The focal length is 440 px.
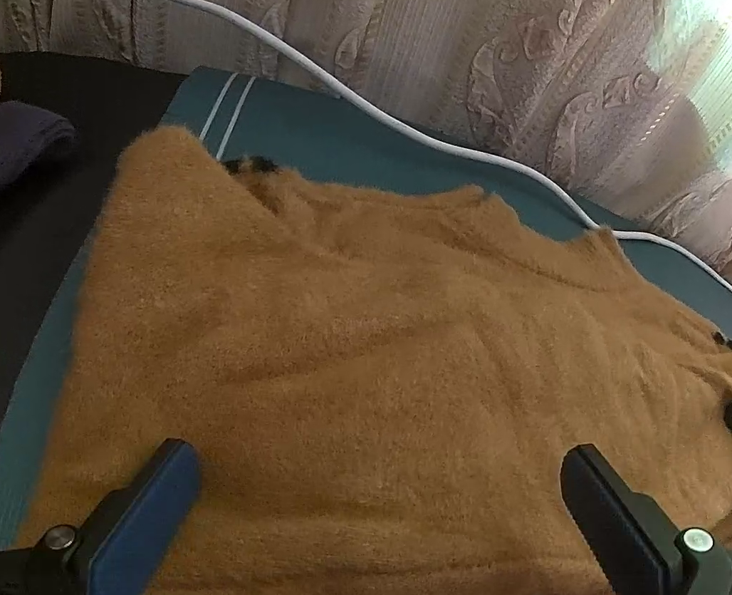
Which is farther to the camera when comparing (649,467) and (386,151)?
(386,151)

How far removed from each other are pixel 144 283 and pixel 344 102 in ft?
0.806

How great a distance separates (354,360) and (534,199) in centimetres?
23.7

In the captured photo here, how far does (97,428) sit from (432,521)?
9.6cm

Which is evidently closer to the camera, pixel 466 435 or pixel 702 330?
pixel 466 435

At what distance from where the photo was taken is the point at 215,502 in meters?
0.104

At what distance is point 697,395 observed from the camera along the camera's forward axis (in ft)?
0.705

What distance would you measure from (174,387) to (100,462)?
3.1 cm

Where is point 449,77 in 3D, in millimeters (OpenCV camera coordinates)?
(66, -176, 313)

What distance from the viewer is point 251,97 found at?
0.912ft

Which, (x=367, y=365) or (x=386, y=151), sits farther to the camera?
(x=386, y=151)

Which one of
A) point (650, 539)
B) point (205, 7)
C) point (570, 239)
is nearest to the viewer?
point (650, 539)

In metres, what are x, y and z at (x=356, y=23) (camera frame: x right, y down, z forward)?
(-0.008, -0.197, 0.270)

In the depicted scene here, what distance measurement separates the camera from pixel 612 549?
7.2 cm

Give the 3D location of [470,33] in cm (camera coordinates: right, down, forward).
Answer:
(7.7, -19.9, 28.0)

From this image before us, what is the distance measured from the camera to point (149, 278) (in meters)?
0.125

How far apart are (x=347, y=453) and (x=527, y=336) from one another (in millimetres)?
98

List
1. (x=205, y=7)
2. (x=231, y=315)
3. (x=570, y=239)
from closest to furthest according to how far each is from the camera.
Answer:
(x=231, y=315)
(x=205, y=7)
(x=570, y=239)

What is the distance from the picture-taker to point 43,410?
0.109 meters

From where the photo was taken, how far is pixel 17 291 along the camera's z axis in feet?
0.443

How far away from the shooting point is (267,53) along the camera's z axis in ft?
0.981

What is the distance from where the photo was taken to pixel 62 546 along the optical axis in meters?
0.057

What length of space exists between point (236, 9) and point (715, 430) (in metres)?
0.447
